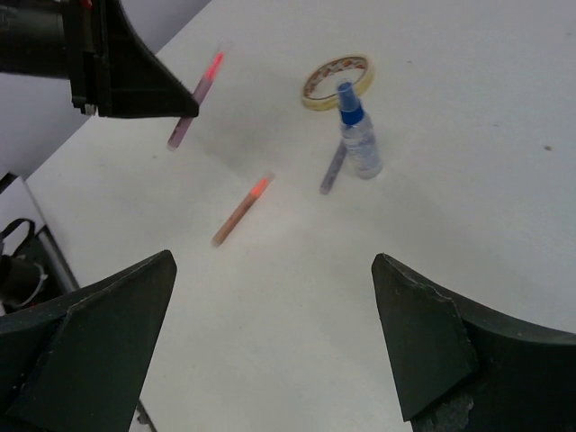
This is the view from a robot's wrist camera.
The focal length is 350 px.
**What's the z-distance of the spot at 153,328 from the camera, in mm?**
127 millimeters

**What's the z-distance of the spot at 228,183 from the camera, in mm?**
489 millimeters

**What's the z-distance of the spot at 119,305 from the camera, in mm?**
101 millimeters

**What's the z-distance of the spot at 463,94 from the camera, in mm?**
417 millimeters

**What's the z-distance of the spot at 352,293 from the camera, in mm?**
358 millimeters

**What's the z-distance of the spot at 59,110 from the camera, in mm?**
711 millimeters

